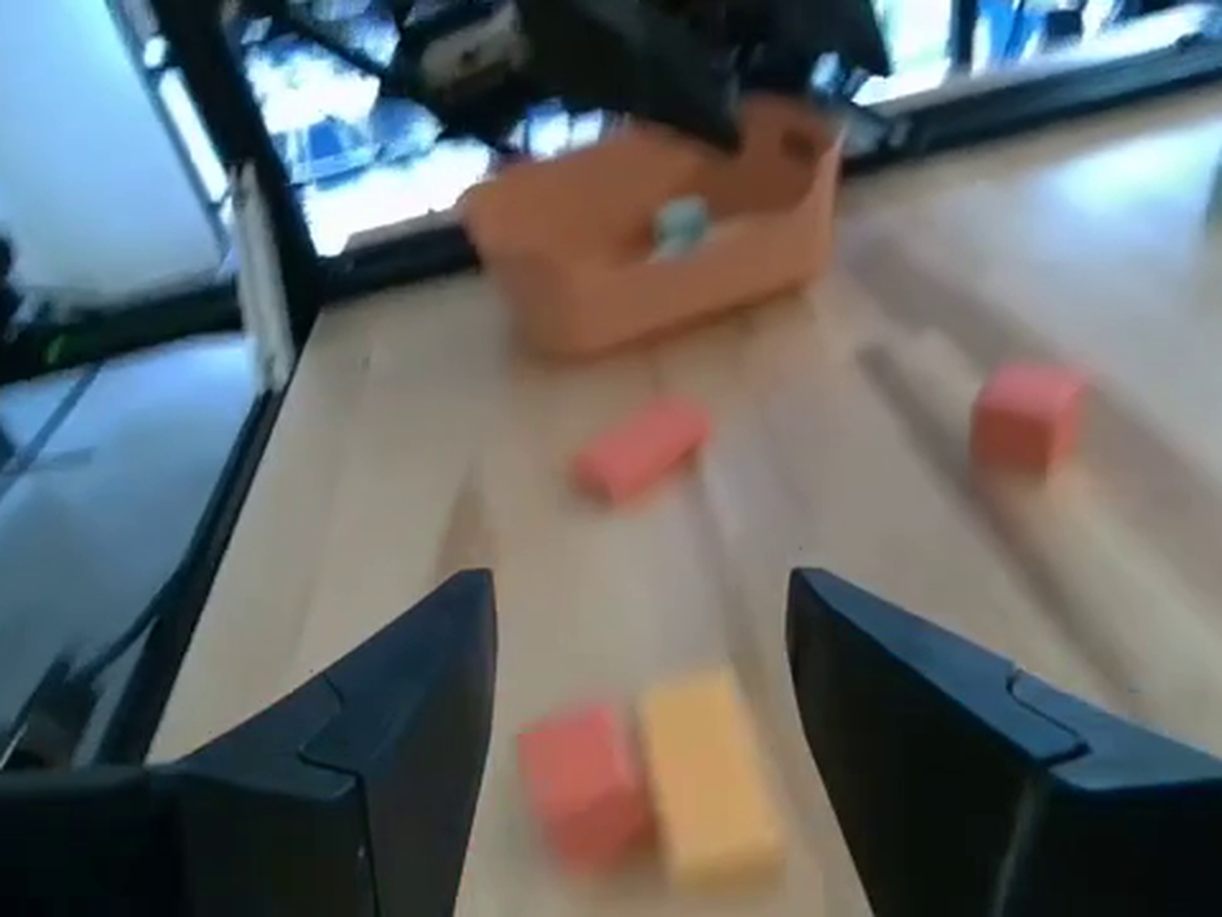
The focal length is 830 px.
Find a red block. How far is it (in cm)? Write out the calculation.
Location: (581, 778)
Opposite edges: (567, 712), (609, 867)
Apparent size = sqrt((609 - 567)**2 + (867 - 712)**2) = 161 px
True size ~ 4.4 cm
Distance from the camera = focal length * true size / apparent size = 830 * 4.4 / 161 = 22.7 cm
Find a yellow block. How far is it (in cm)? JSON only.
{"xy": [706, 770], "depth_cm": 23.2}
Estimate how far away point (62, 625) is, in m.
1.823
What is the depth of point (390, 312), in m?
0.588
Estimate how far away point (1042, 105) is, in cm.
59.2
